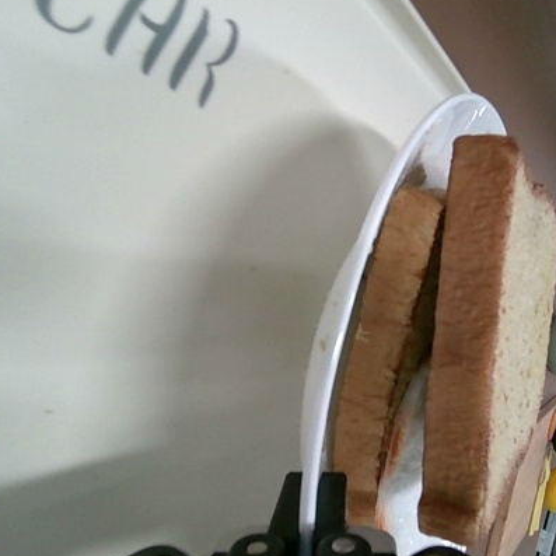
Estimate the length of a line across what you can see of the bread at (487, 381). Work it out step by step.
Physical size ~ 12.7 cm
Edge pixels: (471, 544), (511, 139)
Size in the image = sqrt((511 - 471)**2 + (544 - 139)**2) = 407 px
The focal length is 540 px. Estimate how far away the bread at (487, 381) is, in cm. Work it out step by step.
Distance = focal length * physical size / size in the image = 540 * 12.7 / 407 = 16.9 cm
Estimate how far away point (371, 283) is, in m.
0.173
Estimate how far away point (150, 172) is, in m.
0.156
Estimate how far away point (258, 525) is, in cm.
23.7
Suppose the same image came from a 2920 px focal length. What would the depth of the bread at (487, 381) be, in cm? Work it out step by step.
Distance = focal length * physical size / size in the image = 2920 * 12.7 / 407 = 91.1 cm
